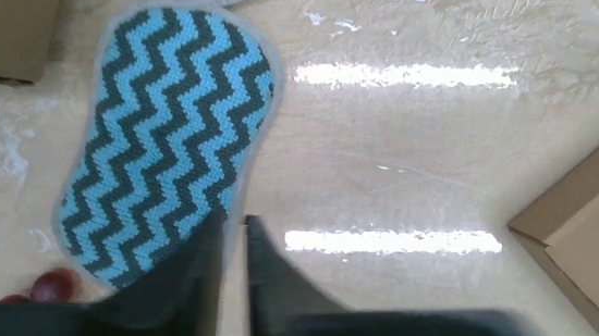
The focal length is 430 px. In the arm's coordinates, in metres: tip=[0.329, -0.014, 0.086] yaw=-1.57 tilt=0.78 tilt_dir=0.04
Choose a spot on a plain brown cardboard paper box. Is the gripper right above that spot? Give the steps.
Plain brown cardboard paper box: pixel (557, 228)
Spot straight below the gripper: (244, 189)
Error right in the image ~ 0.150 m
Error up in the image ~ -0.014 m
Image right, in the arm's axes = (cos(yaw), sin(yaw)) = (cos(-1.57), sin(-1.57)) = (0.001, -1.000)
Image up, in the arm's axes = (-sin(yaw), cos(yaw)) = (1.000, 0.001)
Move = error right * image right + error up * image up = 0.150 * (0.001, -1.000) + (-0.014) * (1.000, 0.001) = (-0.014, -0.150) m
New position = tip + move = (0.329, -0.014) + (-0.014, -0.150) = (0.315, -0.164) m
Distance to move = sqrt((-0.014)**2 + (-0.150)**2) = 0.151 m
Lined up (within 0.02 m)? 0.151 >= 0.02, so no
